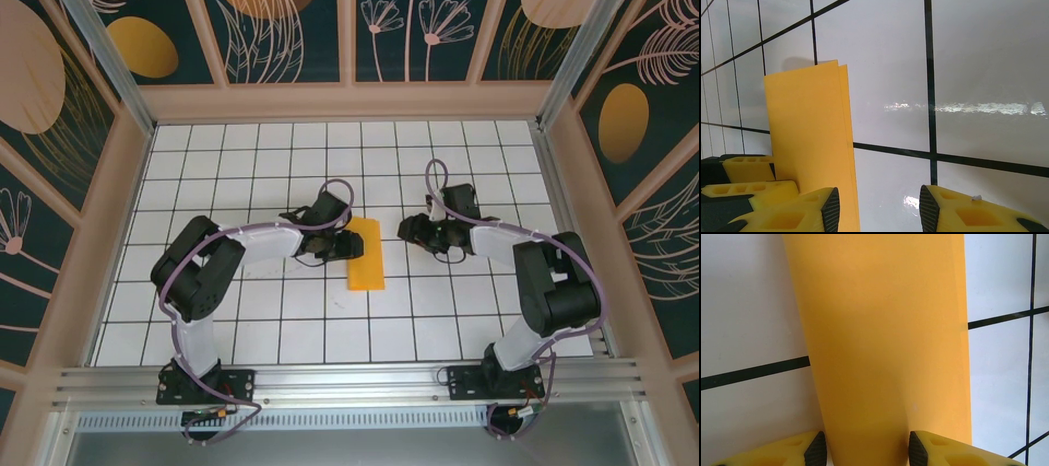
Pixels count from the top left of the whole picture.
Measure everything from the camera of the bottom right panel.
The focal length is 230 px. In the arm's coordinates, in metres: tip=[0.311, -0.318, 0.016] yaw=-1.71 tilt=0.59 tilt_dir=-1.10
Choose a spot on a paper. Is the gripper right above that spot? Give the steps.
Paper: at (882, 333)
Where the gripper would land: (866, 440)
Gap right in the picture ≈ 0.008 m
Gap up in the picture ≈ 0.045 m
Picture right, in the arm's axes = (cos(yaw), sin(yaw)) = (cos(-1.71), sin(-1.71)) = (-0.139, -0.990)
Picture up, in the arm's axes = (-sin(yaw), cos(yaw)) = (0.990, -0.139)
Move = gap right × picture right + gap up × picture up = 0.008 × (-0.139, -0.990) + 0.045 × (0.990, -0.139) = (0.043, -0.014) m
New position = tip + move = (0.311, -0.318) + (0.043, -0.014) = (0.354, -0.332) m
Length of the move = √(0.043² + (-0.014)²) = 0.045 m
Lined up (within 0.02 m)? 0.045 ≥ 0.02, so no
